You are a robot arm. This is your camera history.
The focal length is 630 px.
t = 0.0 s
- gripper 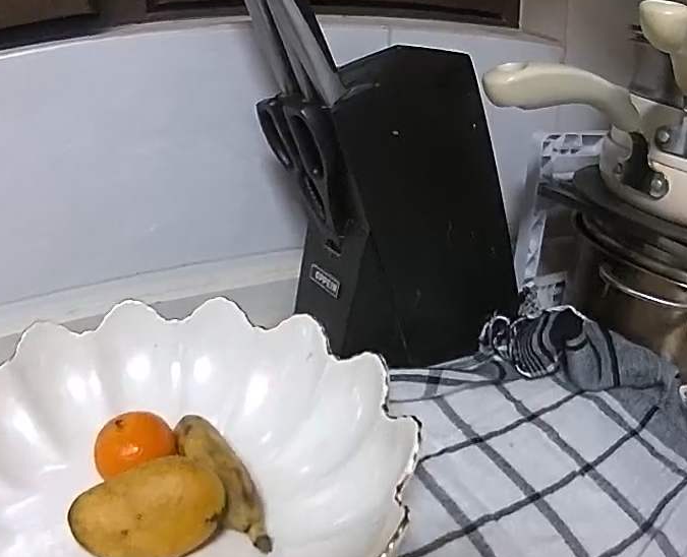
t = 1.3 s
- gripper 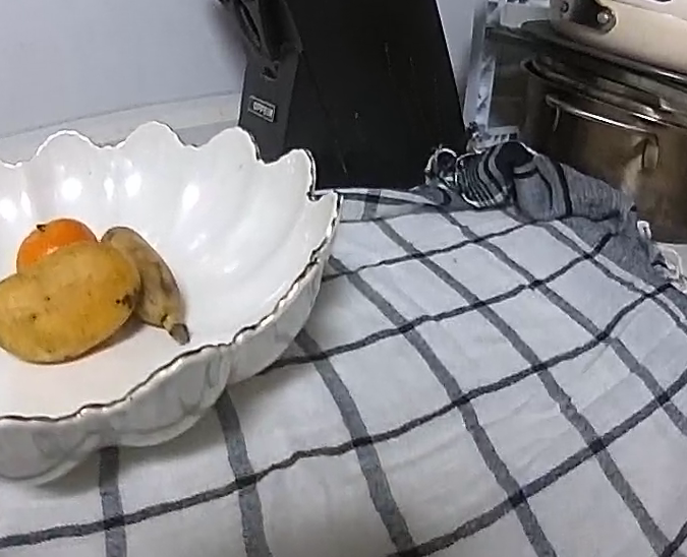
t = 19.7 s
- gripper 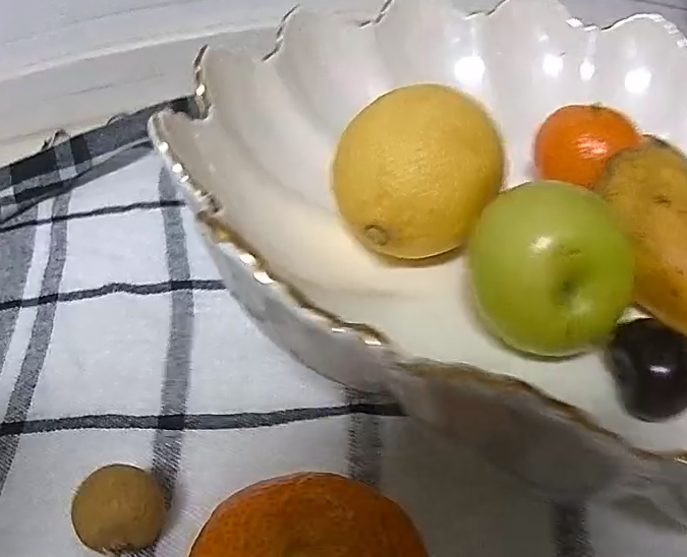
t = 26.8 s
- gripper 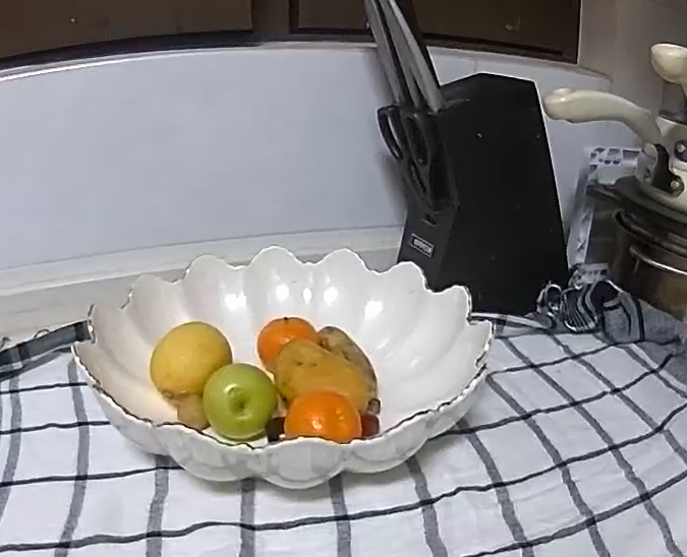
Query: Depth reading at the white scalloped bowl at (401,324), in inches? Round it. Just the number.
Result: 20
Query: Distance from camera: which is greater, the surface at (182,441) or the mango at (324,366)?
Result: mango at (324,366)
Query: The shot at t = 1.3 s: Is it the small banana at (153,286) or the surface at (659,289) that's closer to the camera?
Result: small banana at (153,286)
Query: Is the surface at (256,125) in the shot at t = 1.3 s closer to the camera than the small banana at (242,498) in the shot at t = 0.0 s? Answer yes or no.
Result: no
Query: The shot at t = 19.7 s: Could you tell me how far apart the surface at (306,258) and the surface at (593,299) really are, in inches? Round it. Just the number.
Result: 3
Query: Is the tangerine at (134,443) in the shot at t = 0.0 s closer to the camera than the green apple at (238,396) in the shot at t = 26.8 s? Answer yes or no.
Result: yes
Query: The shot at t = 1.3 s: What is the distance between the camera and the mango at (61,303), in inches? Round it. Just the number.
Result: 10
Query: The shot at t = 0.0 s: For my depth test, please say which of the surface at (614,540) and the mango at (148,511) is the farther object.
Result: surface at (614,540)
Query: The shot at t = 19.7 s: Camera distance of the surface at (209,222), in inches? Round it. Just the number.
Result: 5
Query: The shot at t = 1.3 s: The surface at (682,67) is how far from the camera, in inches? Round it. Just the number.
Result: 16
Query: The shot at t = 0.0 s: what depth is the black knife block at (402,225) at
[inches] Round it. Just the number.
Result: 16
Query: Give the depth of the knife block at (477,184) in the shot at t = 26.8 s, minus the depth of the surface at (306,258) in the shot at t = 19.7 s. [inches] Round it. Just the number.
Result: 14
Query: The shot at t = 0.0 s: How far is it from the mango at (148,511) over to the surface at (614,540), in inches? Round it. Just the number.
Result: 10
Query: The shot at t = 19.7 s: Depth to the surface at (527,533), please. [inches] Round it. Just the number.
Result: 6
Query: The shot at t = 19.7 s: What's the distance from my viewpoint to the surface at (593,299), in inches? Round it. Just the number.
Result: 6
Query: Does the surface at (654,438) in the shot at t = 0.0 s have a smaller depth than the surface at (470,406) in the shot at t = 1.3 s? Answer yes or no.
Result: no
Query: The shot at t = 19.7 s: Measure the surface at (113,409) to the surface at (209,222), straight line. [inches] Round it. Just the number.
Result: 3
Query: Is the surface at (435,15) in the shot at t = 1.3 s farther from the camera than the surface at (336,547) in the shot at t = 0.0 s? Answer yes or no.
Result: yes
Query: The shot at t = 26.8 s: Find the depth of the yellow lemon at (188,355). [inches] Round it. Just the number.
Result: 16
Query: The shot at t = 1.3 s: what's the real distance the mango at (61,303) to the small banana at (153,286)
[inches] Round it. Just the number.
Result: 2
